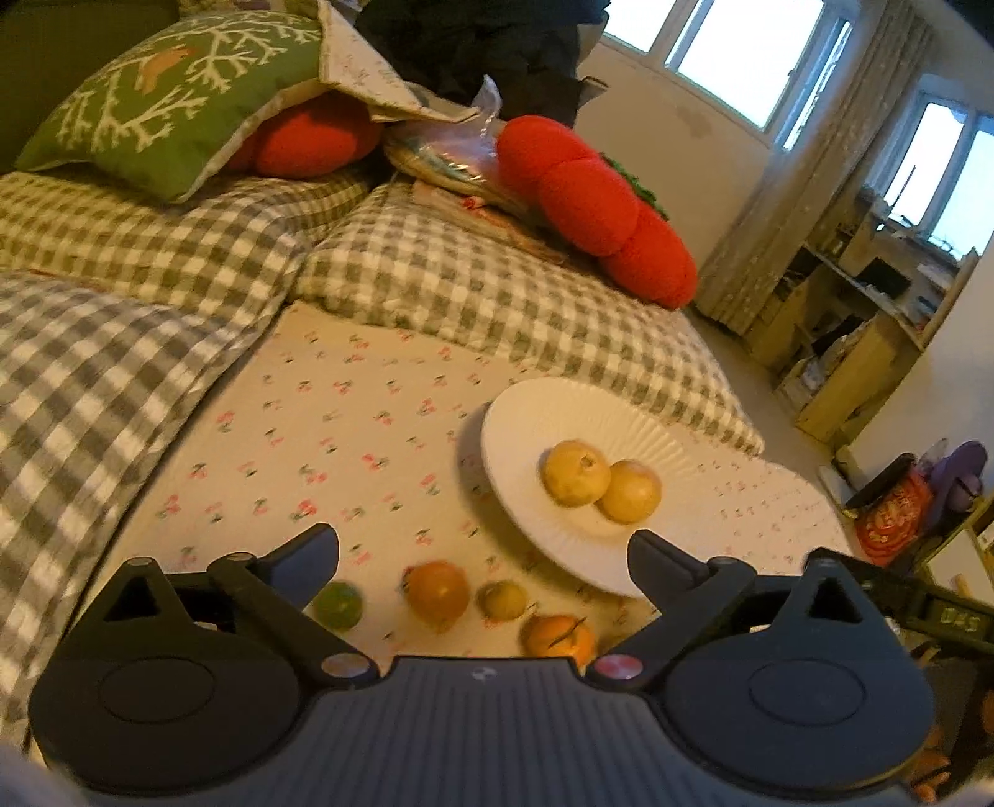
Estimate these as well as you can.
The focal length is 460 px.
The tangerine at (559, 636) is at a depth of 239 millimeters.
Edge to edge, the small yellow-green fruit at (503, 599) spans 30 millimeters.
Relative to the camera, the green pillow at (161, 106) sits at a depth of 272 millimeters.
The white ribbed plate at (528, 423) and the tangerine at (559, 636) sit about 173 millimeters from each other.
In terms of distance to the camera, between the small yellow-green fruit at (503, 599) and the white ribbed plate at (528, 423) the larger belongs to the white ribbed plate.
